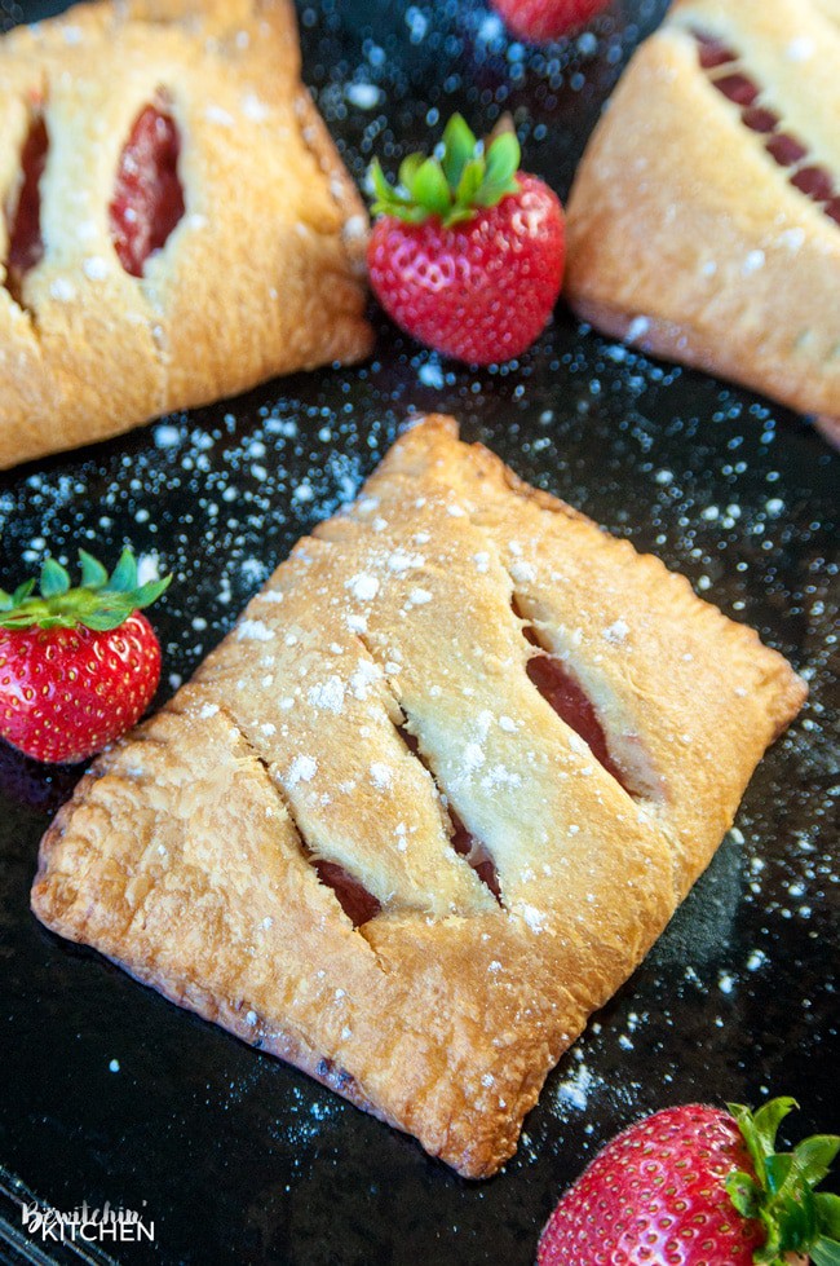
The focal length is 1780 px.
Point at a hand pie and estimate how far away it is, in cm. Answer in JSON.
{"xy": [425, 795], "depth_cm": 28.1}
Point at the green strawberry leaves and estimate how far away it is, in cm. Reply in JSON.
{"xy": [450, 179], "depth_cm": 31.7}
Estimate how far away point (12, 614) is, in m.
0.28
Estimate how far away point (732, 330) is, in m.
0.33
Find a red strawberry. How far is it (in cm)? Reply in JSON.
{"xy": [468, 248], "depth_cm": 31.4}
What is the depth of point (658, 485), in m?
0.33
